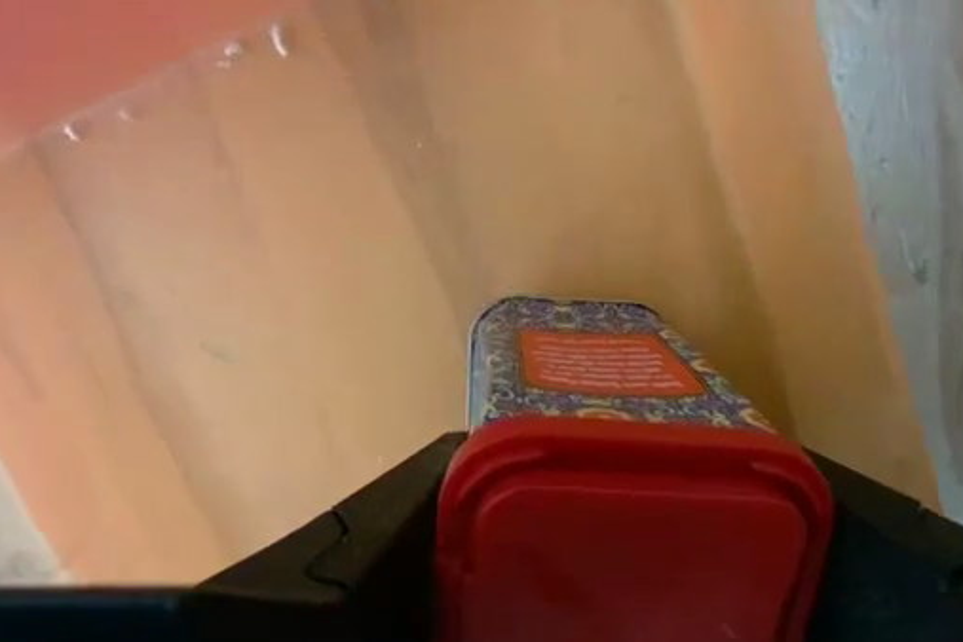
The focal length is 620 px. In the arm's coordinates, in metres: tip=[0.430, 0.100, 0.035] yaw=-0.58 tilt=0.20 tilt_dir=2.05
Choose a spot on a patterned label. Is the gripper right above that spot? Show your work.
Patterned label: pixel (604, 363)
Where the gripper would land: (605, 454)
Gap right in the picture ≈ 0.000 m
Gap up in the picture ≈ 0.019 m
Picture right, in the arm's axes = (cos(yaw), sin(yaw)) = (cos(-0.58), sin(-0.58)) = (0.836, -0.548)
Picture up, in the arm's axes = (-sin(yaw), cos(yaw)) = (0.548, 0.836)
Move = gap right · picture right + gap up · picture up = 0.000 · (0.836, -0.548) + 0.019 · (0.548, 0.836) = (0.010, 0.016) m
Goal = tip + move = (0.430, 0.100) + (0.010, 0.016) = (0.440, 0.116) m
Length of the move = √(0.010² + 0.016²) = 0.019 m
Lined up (within 0.02 m)? 0.019 < 0.02, so yes
